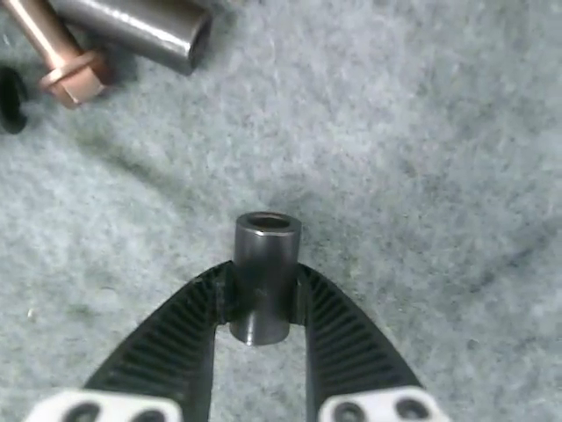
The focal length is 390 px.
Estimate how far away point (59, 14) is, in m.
0.101
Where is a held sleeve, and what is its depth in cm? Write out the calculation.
Position in the image: (267, 245)
Edges: (263, 344), (267, 211)
Apparent size = sqrt((267 - 263)^2 + (344 - 211)^2) = 133 px
Actual size: about 3.9 cm
Depth = focal length * actual size / apparent size = 390 * 3.9 / 133 = 11.4 cm
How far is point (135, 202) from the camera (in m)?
0.123
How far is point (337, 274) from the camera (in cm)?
13.2
